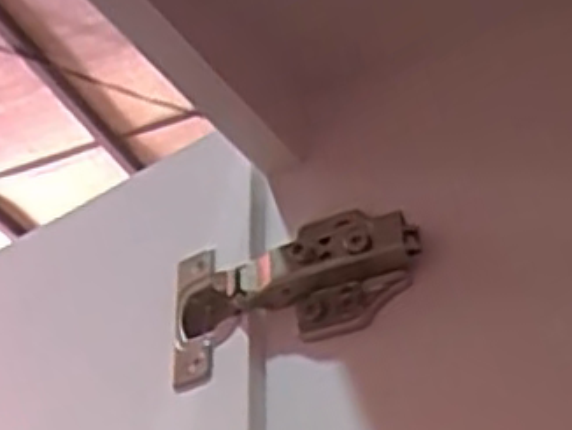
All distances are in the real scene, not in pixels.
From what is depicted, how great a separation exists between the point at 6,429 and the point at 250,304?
13.70 inches

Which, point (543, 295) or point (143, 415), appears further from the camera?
point (143, 415)

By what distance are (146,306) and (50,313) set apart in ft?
0.206

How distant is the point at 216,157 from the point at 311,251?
109 mm

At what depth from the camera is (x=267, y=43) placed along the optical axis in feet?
2.663

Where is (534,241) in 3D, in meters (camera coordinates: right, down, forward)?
(0.120, 0.013, 0.491)

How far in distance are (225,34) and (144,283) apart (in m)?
0.250

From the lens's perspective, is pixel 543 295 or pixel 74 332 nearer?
pixel 543 295

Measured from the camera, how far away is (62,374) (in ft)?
2.193

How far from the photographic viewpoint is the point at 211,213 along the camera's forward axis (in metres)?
0.519

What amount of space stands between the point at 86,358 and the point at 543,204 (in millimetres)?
327

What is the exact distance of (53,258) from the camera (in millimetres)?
587

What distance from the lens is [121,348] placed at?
0.651 meters

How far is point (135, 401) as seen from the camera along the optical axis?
68.7cm

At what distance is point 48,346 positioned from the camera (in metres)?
0.652

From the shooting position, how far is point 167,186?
1.711 feet

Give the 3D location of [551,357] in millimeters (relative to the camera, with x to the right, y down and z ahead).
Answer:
(144, 77, 542)

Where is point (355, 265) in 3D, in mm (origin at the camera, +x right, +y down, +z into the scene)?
(27, 20, 391)

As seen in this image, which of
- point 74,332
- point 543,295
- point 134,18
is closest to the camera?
point 134,18

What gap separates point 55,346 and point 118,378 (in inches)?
1.90

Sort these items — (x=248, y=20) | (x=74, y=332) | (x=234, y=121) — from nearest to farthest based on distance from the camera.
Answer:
1. (x=234, y=121)
2. (x=74, y=332)
3. (x=248, y=20)

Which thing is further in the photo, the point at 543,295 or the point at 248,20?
the point at 248,20

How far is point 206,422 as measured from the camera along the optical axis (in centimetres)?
71.6
